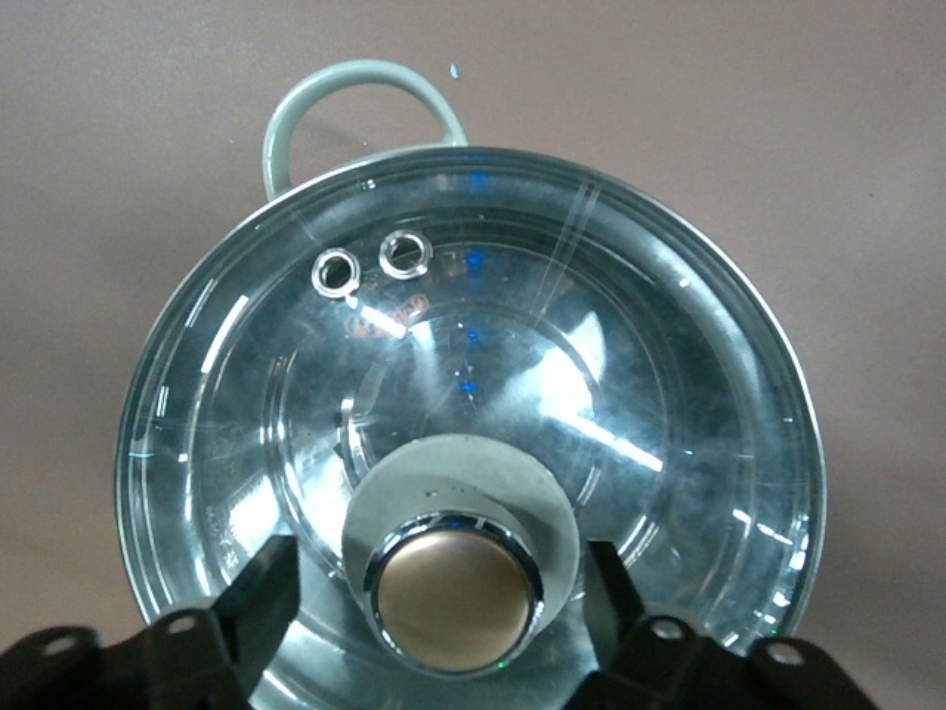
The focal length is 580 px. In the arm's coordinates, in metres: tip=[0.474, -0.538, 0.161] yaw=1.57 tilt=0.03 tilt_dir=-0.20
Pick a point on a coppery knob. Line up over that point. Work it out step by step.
Coppery knob: pixel (451, 592)
Where the gripper would land: (441, 578)
Gap right in the picture ~ 0.005 m
Gap up in the picture ~ 0.013 m (measured parallel to the ground, though from here the point appears below the landing spot)
Picture right, in the arm's axes = (cos(yaw), sin(yaw)) = (cos(1.57), sin(1.57)) = (0.001, 1.000)
Picture up, in the arm's axes = (-sin(yaw), cos(yaw)) = (-1.000, 0.001)
Move = gap right * picture right + gap up * picture up = 0.005 * (0.001, 1.000) + 0.013 * (-1.000, 0.001) = (-0.013, 0.005) m
Target = tip + move = (0.474, -0.538) + (-0.013, 0.005) = (0.461, -0.533) m
Distance to move = sqrt((-0.013)**2 + 0.005**2) = 0.014 m
Lined up already (within 0.02 m)? 0.014 < 0.02, so yes
